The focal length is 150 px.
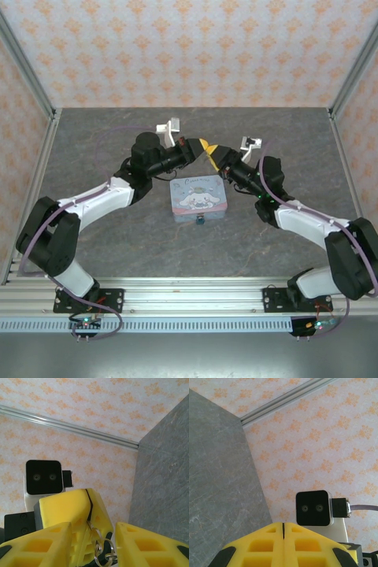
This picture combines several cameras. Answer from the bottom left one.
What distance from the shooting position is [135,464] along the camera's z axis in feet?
2.747

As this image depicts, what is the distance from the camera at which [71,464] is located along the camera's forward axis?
0.781m

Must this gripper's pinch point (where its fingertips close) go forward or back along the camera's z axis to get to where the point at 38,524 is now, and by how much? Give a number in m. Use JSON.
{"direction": "forward", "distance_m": 0.020}

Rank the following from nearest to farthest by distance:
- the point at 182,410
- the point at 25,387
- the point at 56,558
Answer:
the point at 56,558 < the point at 182,410 < the point at 25,387

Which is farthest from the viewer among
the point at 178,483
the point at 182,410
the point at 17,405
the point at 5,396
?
the point at 17,405

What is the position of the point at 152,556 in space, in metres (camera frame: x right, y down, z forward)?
(0.022, 0.032, 0.059)

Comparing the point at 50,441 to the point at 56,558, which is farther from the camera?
the point at 50,441

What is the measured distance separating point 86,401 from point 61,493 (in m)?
0.603

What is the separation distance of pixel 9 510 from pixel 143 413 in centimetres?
71.1

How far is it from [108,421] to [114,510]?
429 mm

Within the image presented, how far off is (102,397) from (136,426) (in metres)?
0.219

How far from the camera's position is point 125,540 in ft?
0.224

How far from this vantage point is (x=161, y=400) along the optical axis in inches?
20.87

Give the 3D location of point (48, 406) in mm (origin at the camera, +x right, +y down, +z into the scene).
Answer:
(-211, -305, 700)

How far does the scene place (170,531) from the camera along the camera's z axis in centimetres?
39.7

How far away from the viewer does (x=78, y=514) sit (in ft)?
0.303

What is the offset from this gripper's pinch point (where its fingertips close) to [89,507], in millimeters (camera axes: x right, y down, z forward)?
(-3, -13, 1)

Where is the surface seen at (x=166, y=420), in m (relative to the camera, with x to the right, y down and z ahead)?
(0.264, -0.191, 0.563)

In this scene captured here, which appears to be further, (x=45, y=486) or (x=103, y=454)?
(x=103, y=454)

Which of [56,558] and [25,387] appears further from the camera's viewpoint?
[25,387]

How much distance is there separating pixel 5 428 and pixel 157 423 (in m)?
0.733

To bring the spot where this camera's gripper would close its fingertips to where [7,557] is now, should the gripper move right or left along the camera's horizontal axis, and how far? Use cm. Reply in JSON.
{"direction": "left", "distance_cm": 3.2}

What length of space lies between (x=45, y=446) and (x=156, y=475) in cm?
54.7

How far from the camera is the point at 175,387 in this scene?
1.543 feet

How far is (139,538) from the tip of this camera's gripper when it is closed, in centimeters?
3.1

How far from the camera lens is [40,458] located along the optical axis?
2.503ft

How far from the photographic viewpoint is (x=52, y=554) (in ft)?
0.191
